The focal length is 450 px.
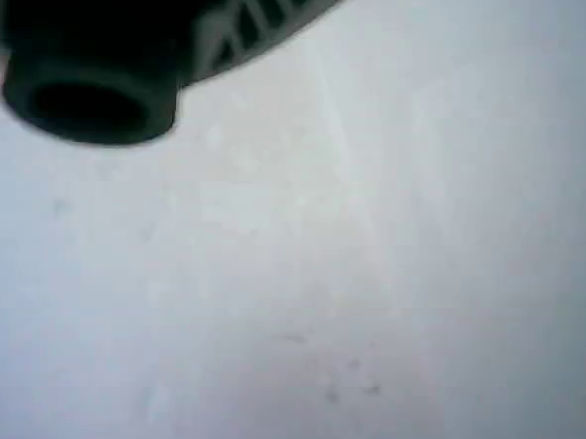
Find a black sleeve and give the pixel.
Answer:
(88,100)

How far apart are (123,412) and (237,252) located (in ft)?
0.361

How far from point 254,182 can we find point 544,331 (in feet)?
0.576

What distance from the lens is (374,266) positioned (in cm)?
23.7

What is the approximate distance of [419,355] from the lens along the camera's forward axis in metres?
0.247

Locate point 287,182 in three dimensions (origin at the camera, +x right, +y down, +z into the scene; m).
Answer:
(-0.003, -0.019, 0.227)

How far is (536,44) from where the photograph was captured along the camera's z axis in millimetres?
216

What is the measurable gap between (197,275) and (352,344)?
0.297 feet

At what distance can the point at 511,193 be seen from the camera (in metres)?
0.231

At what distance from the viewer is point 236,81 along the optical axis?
0.216m

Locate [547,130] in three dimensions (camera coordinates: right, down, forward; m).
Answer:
(0.127, -0.045, 0.224)

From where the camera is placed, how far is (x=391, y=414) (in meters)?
0.254

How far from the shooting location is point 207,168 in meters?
0.225

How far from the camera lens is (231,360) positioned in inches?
9.68

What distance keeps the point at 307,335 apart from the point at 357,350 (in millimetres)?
28
